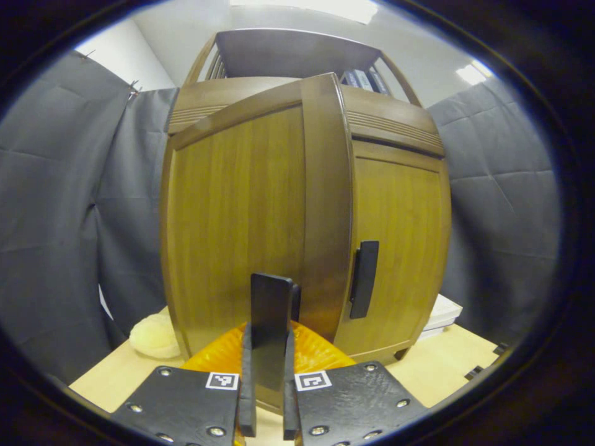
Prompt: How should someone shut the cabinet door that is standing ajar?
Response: Gently, keeping fingers clear of the edge

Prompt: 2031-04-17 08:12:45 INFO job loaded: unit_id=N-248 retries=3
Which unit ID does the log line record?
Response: N-248

Prompt: I want to know how far the spot at pixel 111,166 is from the camera.
Response: 64.3 cm

Prompt: Checking: how far is the spot at pixel 103,180 from my camera right now?
Response: 61.9 cm

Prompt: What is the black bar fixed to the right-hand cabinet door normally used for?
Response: Pulling the door open

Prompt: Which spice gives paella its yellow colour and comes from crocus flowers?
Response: Saffron

Prompt: In this picture, how far from the camera is the wooden shoe cabinet at 395,130?
Response: 33.4 cm

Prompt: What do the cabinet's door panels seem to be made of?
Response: Wood

